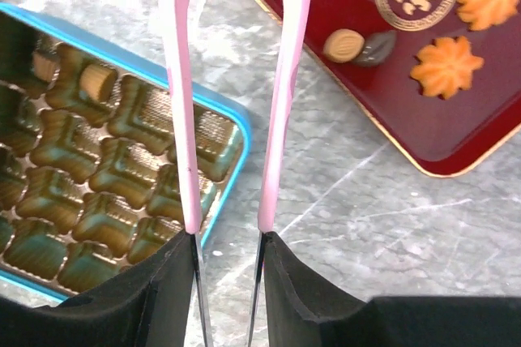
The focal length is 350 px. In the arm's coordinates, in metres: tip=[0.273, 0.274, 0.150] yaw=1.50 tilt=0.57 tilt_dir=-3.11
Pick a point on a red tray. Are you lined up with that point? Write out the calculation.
Red tray: at (446, 133)
Where the gripper would land: (246, 163)
Gap right in the image ≈ 0.153 m
Gap up in the image ≈ 0.026 m
Image right, in the arm's axes = (cos(yaw), sin(yaw)) = (cos(1.50), sin(1.50)) = (0.071, 0.997)
Image up, in the arm's axes = (-sin(yaw), cos(yaw)) = (-0.997, 0.071)
Move = gap right × image right + gap up × image up = 0.153 × (0.071, 0.997) + 0.026 × (-0.997, 0.071) = (-0.015, 0.154) m
Goal = tip + move = (0.273, 0.274) + (-0.015, 0.154) = (0.258, 0.428) m
Distance to move = √((-0.015)² + 0.154²) = 0.155 m
Lined up (within 0.02 m)? 0.155 ≥ 0.02, so no
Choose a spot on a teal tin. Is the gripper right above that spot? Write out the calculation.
Teal tin: at (57, 210)
Where the gripper would land: (246, 163)
Gap right in the image ≈ -0.152 m
Gap up in the image ≈ -0.035 m
Image right, in the arm's axes = (cos(yaw), sin(yaw)) = (cos(1.50), sin(1.50)) = (0.071, 0.997)
Image up, in the arm's axes = (-sin(yaw), cos(yaw)) = (-0.997, 0.071)
Move = gap right × image right + gap up × image up = -0.152 × (0.071, 0.997) + (-0.035) × (-0.997, 0.071) = (0.024, -0.154) m
Goal = tip + move = (0.273, 0.274) + (0.024, -0.154) = (0.297, 0.120) m
Distance to move = √(0.024² + (-0.154)²) = 0.156 m
Lined up (within 0.02 m)? 0.156 ≥ 0.02, so no
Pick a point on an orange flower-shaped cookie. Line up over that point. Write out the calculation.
Orange flower-shaped cookie: at (443, 72)
Where the gripper would land: (246, 163)
Gap right in the image ≈ 0.137 m
Gap up in the image ≈ 0.070 m
Image right, in the arm's axes = (cos(yaw), sin(yaw)) = (cos(1.50), sin(1.50)) = (0.071, 0.997)
Image up, in the arm's axes = (-sin(yaw), cos(yaw)) = (-0.997, 0.071)
Move = gap right × image right + gap up × image up = 0.137 × (0.071, 0.997) + 0.070 × (-0.997, 0.071) = (-0.060, 0.142) m
Goal = tip + move = (0.273, 0.274) + (-0.060, 0.142) = (0.213, 0.416) m
Distance to move = √((-0.060)² + 0.142²) = 0.154 m
Lined up before moving (within 0.02 m)? 0.154 ≥ 0.02, so no
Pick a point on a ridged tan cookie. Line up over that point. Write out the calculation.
Ridged tan cookie: at (343, 46)
Where the gripper would land: (246, 163)
Gap right in the image ≈ 0.065 m
Gap up in the image ≈ 0.086 m
Image right, in the arm's axes = (cos(yaw), sin(yaw)) = (cos(1.50), sin(1.50)) = (0.071, 0.997)
Image up, in the arm's axes = (-sin(yaw), cos(yaw)) = (-0.997, 0.071)
Move = gap right × image right + gap up × image up = 0.065 × (0.071, 0.997) + 0.086 × (-0.997, 0.071) = (-0.081, 0.071) m
Goal = tip + move = (0.273, 0.274) + (-0.081, 0.071) = (0.192, 0.345) m
Distance to move = √((-0.081)² + 0.071²) = 0.108 m
Lined up before moving (within 0.02 m)? 0.108 ≥ 0.02, so no
